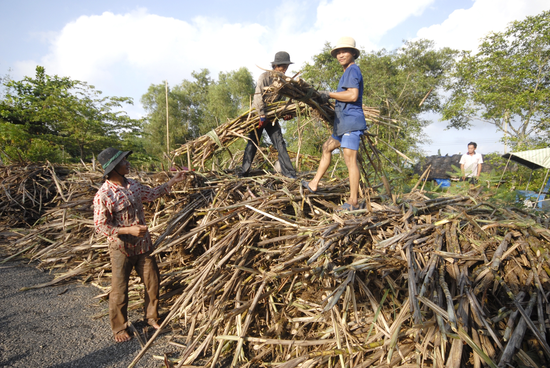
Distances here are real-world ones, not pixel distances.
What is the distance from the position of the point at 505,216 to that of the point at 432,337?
152cm

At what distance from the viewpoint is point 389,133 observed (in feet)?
13.5

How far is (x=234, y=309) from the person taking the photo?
2.50 meters

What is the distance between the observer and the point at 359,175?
3172 millimetres

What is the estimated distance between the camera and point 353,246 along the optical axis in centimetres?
251

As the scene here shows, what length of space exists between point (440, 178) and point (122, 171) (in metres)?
18.3

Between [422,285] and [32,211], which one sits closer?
[422,285]

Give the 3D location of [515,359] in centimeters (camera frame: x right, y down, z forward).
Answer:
(136, 99, 168)

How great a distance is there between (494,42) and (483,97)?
3.75 metres

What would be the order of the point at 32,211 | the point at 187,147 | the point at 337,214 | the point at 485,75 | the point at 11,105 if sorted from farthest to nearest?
the point at 485,75 > the point at 11,105 > the point at 32,211 > the point at 187,147 > the point at 337,214

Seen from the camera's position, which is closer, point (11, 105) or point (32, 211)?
point (32, 211)

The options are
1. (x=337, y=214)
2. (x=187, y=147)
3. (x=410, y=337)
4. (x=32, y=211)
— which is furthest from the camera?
(x=32, y=211)

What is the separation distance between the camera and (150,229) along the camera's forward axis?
3.70 metres

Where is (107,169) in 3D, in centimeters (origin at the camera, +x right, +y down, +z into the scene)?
(-159, -14, 283)

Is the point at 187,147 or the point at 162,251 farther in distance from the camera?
the point at 187,147

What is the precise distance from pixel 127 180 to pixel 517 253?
3.48 meters

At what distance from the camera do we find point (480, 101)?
15.0 metres

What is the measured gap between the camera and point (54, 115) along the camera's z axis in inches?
484

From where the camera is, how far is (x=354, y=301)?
2.13m

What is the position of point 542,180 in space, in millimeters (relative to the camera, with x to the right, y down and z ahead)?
(8213, -95, 9141)

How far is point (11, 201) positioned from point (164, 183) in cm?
479

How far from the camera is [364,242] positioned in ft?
8.42

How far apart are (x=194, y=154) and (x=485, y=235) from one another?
11.5 ft
